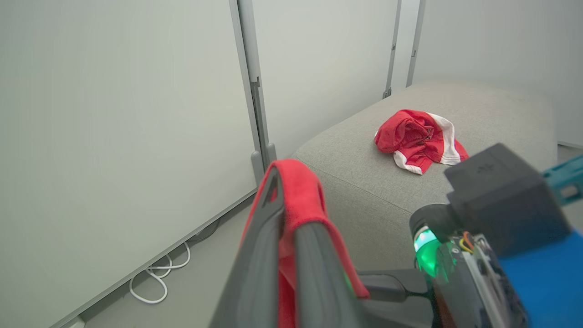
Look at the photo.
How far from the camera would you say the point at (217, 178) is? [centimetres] 75.6
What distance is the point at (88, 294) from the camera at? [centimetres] 55.9
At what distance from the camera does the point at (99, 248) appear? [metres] 0.550
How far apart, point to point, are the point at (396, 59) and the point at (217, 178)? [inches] 49.4
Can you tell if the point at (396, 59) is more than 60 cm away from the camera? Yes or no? Yes
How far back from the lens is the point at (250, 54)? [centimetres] 69.9
